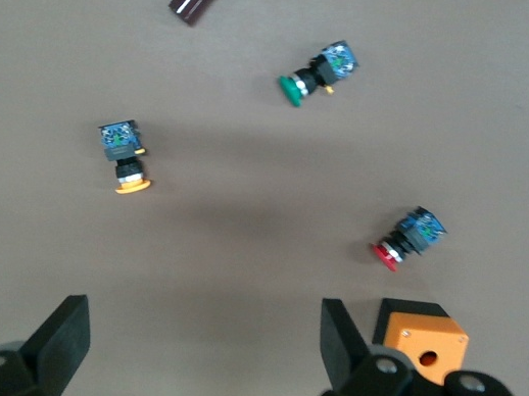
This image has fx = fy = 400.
Question: the yellow button seen at (125, 164) relative to the jaws, all three axes please
Options: 11 centimetres right, 3 centimetres down, 28 centimetres forward | 11 centimetres right, 3 centimetres up, 28 centimetres forward | 11 centimetres left, 3 centimetres up, 28 centimetres forward | 11 centimetres left, 3 centimetres down, 28 centimetres forward
Answer: 11 centimetres left, 3 centimetres up, 28 centimetres forward

Question: In this image, is the orange box seen at (421, 337) less than 19 centimetres from the tips of the fingers?
Options: No | Yes
Answer: No

